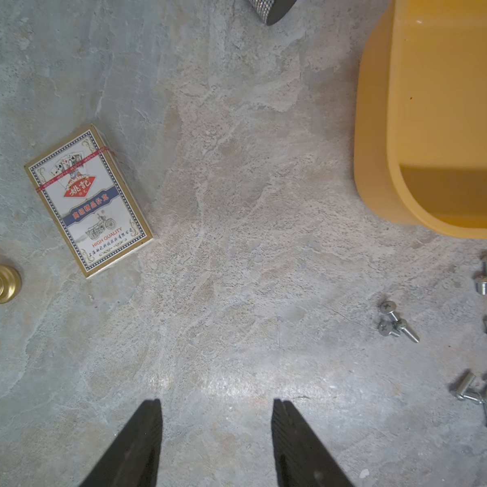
[request] Which way is the glittery silver microphone @ (x=273, y=16) from the gripper, left or right?
[reply] right
[request] Quick one: in the hand's frame, is the glittery silver microphone @ (x=273, y=16) up or down from the tool line, and how far?
[reply] 14.0 centimeters up
[request] How far is the glittery silver microphone @ (x=273, y=16) from me, looking through this camera?
[reply] 18.9 centimeters
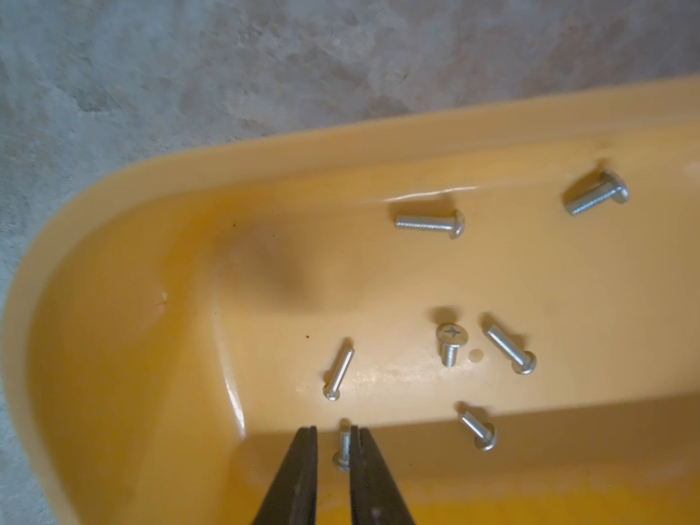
[request] Which way is the screw @ (x=452, y=224) from the gripper, left or right?
[reply] right
[request] Quick one: in the hand's frame, is the screw @ (x=452, y=224) up or down from the tool line, and how far?
[reply] 5.2 centimeters up
[request] How far is the screw @ (x=452, y=224) from me, looking through this camera?
[reply] 10.3 centimeters
